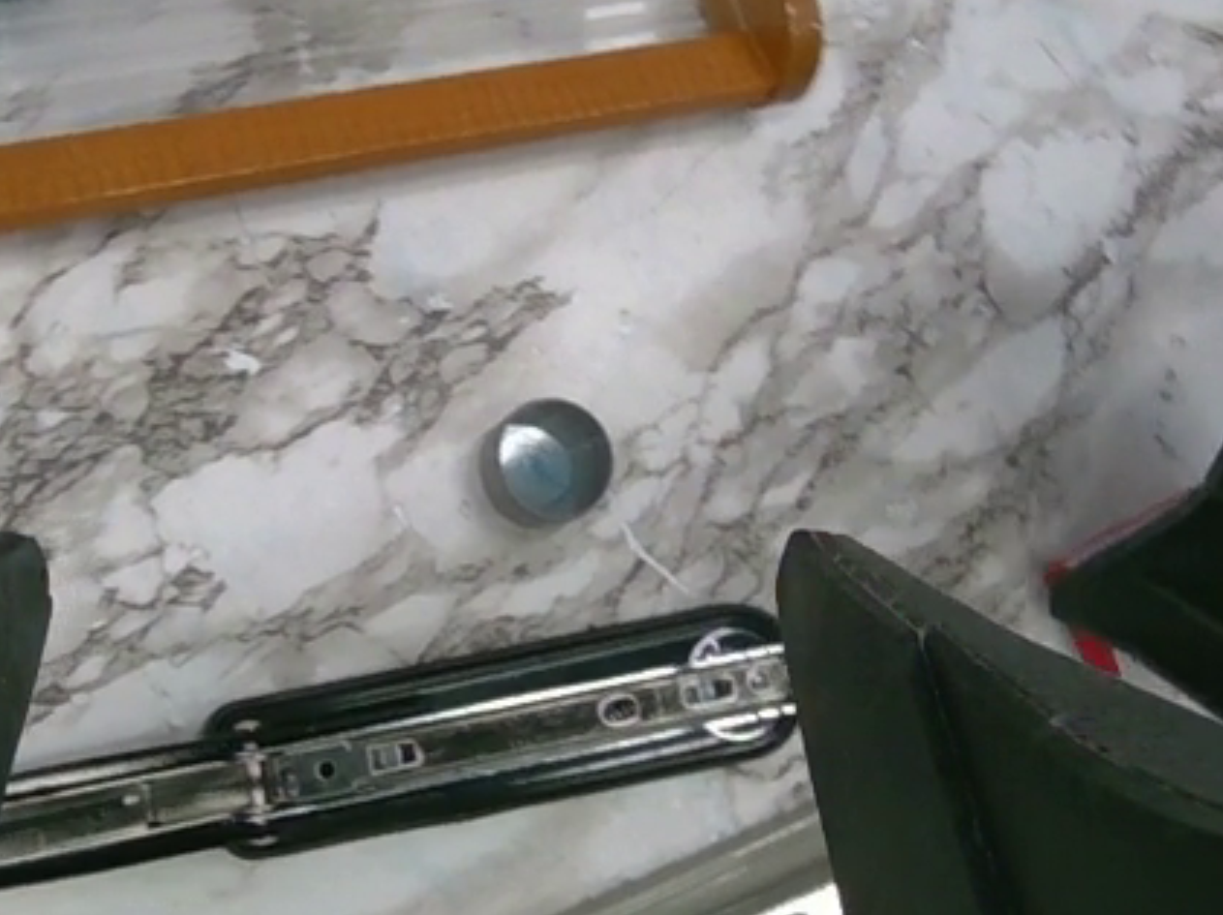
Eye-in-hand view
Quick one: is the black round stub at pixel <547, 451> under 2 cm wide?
no
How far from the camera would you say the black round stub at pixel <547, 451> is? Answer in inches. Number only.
13.2
